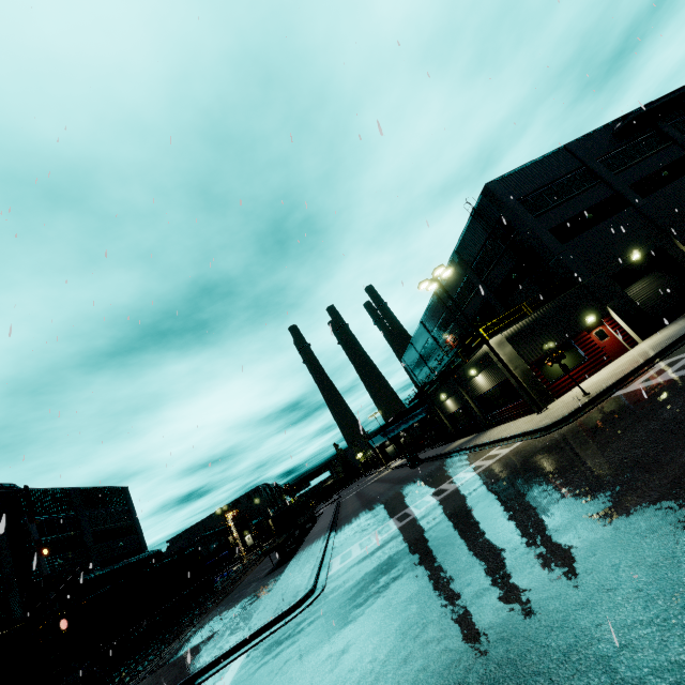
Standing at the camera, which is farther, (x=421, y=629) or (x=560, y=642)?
(x=421, y=629)

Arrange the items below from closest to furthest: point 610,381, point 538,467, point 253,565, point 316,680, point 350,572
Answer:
point 316,680 < point 538,467 < point 350,572 < point 610,381 < point 253,565

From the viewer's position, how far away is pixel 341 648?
726 centimetres

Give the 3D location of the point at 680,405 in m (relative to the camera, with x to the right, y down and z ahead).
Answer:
(8.56, 1.59, 8.68)

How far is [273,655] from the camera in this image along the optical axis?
9.27 meters

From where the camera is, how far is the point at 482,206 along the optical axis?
90.1 feet

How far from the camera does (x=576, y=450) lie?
1024cm

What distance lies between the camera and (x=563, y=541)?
6016mm

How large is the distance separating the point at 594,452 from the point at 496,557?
4.49 meters

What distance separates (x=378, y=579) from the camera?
9.97m

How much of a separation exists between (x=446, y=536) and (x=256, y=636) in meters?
7.41

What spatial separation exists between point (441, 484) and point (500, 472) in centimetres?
579

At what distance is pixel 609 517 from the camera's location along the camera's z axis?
19.2ft

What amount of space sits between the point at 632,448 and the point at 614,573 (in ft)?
15.2

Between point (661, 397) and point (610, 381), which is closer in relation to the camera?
point (661, 397)

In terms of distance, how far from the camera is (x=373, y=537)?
15.9 m

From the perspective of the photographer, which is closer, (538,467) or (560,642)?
(560,642)

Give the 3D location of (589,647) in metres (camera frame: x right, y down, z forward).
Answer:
(2.69, 3.32, 3.74)

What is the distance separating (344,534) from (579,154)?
3321 centimetres

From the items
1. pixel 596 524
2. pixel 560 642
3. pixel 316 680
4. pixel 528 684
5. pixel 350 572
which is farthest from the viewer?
pixel 350 572

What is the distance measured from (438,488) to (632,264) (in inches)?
821

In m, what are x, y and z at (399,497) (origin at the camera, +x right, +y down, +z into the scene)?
(3.86, 10.42, 23.08)

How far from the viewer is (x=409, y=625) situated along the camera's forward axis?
6.46m
